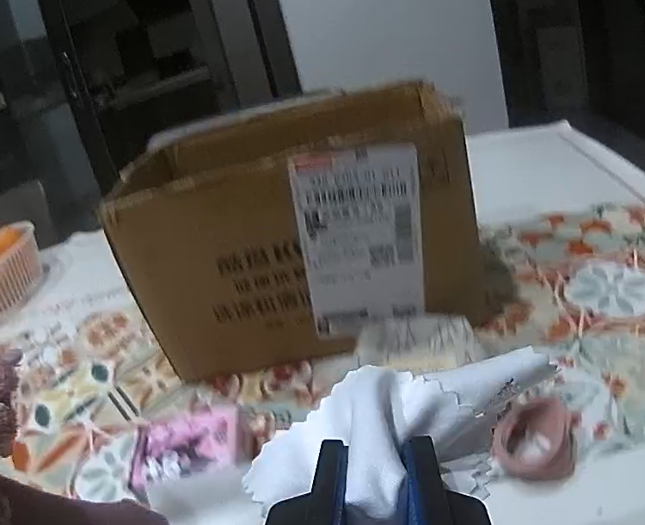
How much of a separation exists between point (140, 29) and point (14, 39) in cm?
206.2

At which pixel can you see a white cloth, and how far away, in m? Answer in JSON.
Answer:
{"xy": [409, 410], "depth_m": 0.123}

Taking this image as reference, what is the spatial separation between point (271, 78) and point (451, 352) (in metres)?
1.409

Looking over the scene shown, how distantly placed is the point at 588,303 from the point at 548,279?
1.79 inches

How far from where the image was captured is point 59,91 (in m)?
1.645

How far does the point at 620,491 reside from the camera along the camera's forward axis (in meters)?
0.212

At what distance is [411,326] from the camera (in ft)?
1.106

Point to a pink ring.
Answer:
[536, 429]

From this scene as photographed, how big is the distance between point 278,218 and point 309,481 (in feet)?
0.721

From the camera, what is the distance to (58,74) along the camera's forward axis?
5.269ft

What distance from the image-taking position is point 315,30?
1.426 m

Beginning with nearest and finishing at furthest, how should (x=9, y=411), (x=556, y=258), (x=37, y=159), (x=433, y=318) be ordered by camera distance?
(x=9, y=411), (x=433, y=318), (x=556, y=258), (x=37, y=159)

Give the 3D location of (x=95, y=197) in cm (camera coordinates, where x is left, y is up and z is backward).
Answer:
(84.3, 25.2, -183.2)

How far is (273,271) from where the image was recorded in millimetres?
335

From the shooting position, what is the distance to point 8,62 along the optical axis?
158.4cm

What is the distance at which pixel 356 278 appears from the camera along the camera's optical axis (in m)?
0.337

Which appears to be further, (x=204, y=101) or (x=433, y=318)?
(x=204, y=101)

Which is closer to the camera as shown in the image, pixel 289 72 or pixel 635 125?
pixel 289 72

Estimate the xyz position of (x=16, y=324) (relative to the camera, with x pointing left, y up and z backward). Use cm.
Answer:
(39.6, -7.0, -59.9)
